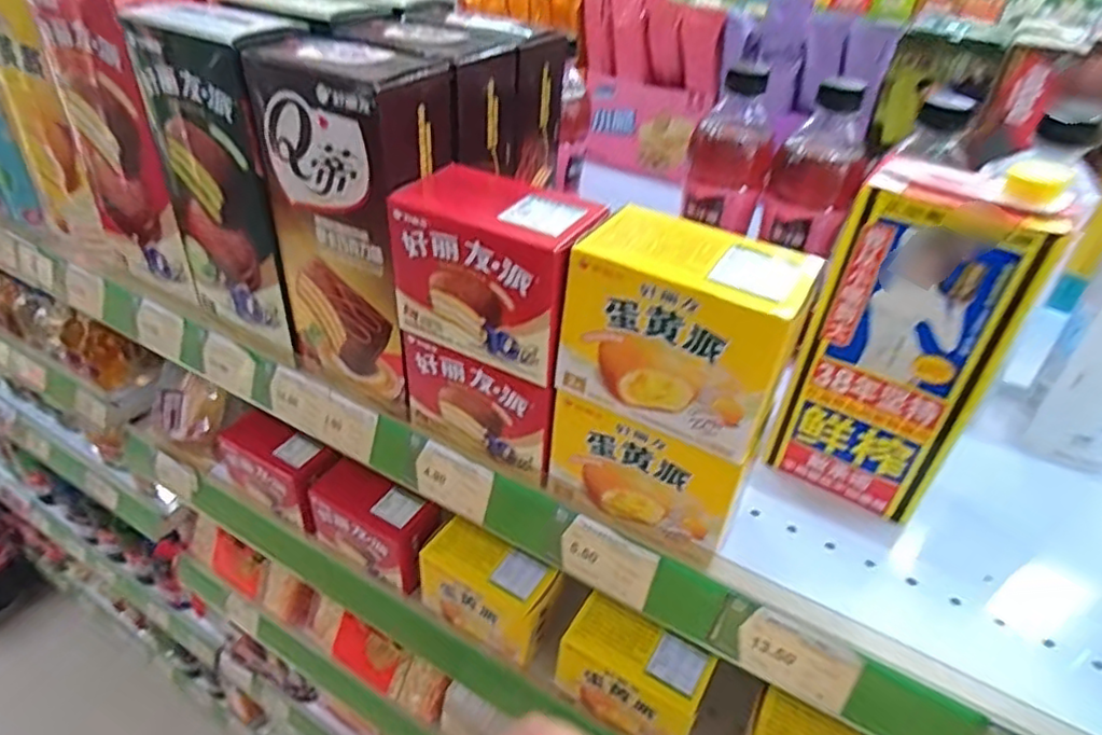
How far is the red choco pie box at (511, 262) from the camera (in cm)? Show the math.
Endpoints: (388, 227), (565, 286)
True size ≈ 10.6 cm
Size in the image = √((565 − 388)² + (286 − 227)²) = 187 px
Focal length ≈ 680 px
Distance = focal length × true size ÷ size in the image = 680 × 10.6 ÷ 187 = 38.5 cm
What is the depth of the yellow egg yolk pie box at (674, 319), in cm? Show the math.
Endpoints: (568, 261), (793, 352)
True size ≈ 12.4 cm
Size in the image = √((793 − 568)² + (352 − 261)²) = 243 px
Distance = focal length × true size ÷ size in the image = 680 × 12.4 ÷ 243 = 34.7 cm
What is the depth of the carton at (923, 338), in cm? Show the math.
Endpoints: (1036, 161), (861, 508)
True size ≈ 22.1 cm
Size in the image = √((1036 − 861)² + (508 − 161)²) = 389 px
Distance = focal length × true size ÷ size in the image = 680 × 22.1 ÷ 389 = 38.6 cm
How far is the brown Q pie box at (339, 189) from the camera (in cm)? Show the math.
Endpoints: (346, 40), (346, 386)
True size ≈ 22.5 cm
Size in the image = 386 − 40 = 346 px
Distance = focal length × true size ÷ size in the image = 680 × 22.5 ÷ 346 = 44.2 cm
